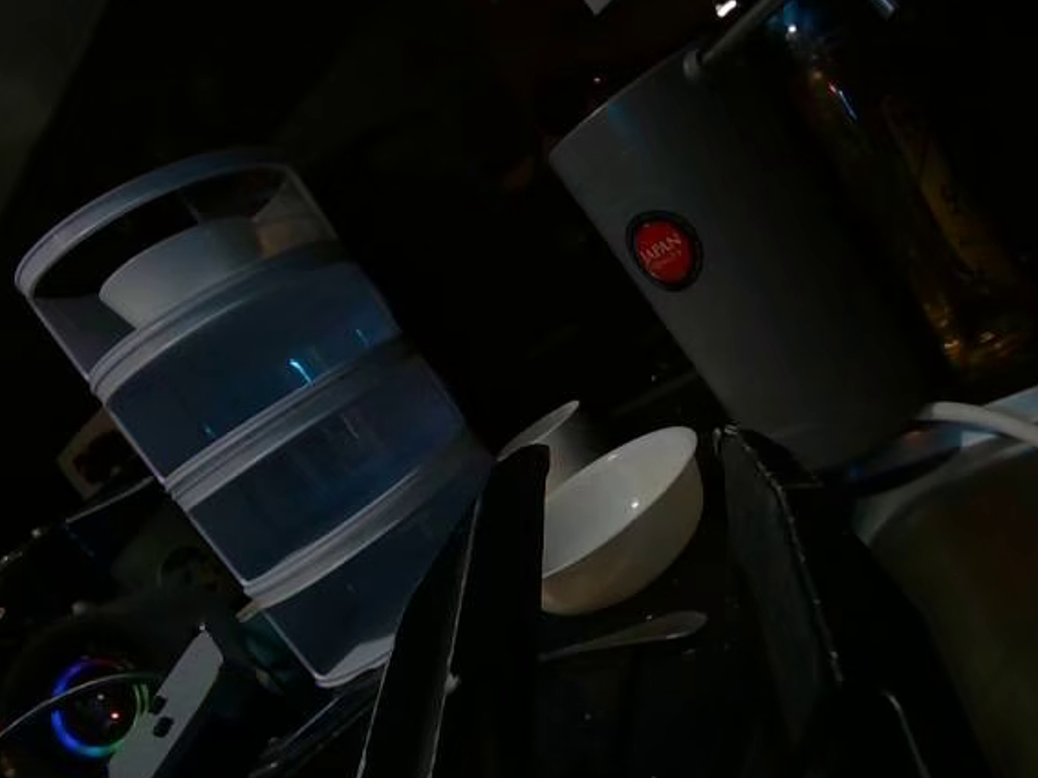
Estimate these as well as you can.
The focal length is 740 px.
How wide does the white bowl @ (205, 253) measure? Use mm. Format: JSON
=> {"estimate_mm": 47}
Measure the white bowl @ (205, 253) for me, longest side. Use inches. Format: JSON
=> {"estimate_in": 5.2}
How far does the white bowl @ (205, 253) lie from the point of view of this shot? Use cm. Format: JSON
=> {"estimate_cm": 57.6}
